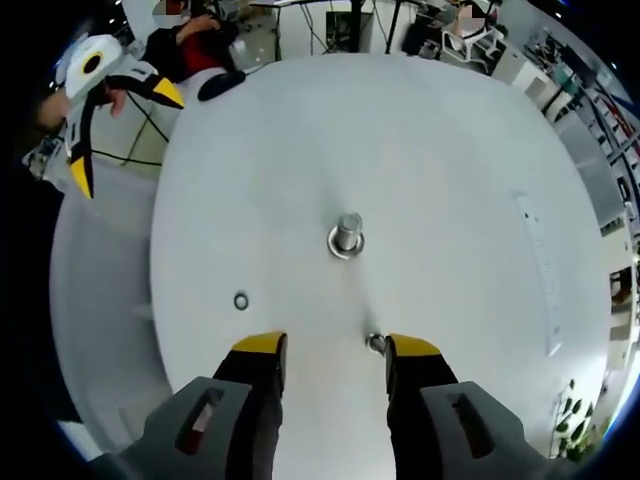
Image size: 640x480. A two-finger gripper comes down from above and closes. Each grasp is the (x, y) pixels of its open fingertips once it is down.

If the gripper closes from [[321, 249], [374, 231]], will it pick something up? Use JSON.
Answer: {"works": true}

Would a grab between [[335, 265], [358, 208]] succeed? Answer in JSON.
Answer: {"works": true}

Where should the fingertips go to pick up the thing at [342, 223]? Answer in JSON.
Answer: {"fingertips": [[325, 224], [369, 250]]}

